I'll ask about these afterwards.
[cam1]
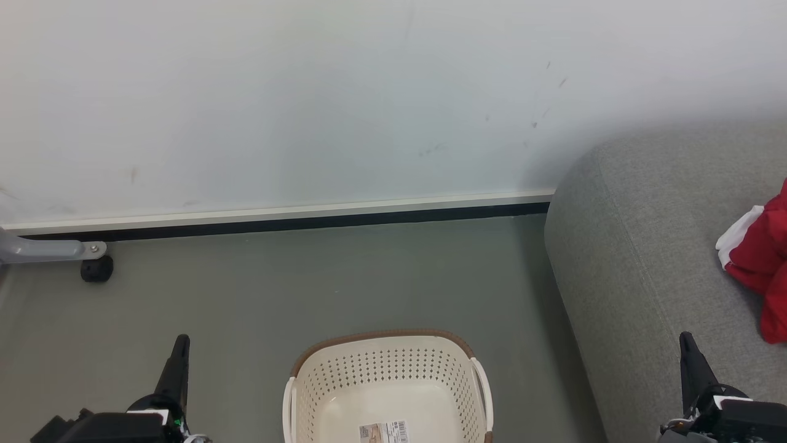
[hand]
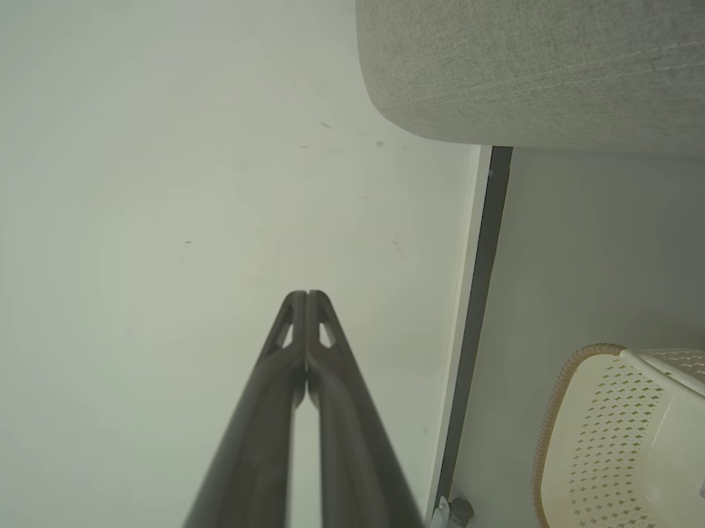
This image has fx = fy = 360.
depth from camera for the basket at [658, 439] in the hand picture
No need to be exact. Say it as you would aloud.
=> forty-five centimetres
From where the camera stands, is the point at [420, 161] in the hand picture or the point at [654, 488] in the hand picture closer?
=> the point at [654, 488] in the hand picture
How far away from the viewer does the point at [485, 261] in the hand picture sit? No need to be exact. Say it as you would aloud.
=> seventy-four centimetres
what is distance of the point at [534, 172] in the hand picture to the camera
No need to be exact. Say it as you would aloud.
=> sixty-four centimetres
